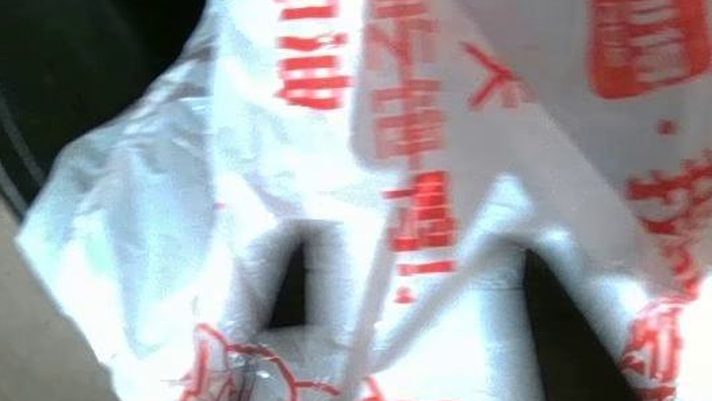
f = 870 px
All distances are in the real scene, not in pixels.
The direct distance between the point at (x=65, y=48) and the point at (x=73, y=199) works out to 8.3 cm.
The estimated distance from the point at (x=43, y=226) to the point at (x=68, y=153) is 3.1 cm.
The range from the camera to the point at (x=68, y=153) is 34.1 cm.
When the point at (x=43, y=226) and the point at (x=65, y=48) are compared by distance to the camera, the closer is the point at (x=43, y=226).
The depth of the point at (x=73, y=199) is 32.6 cm.
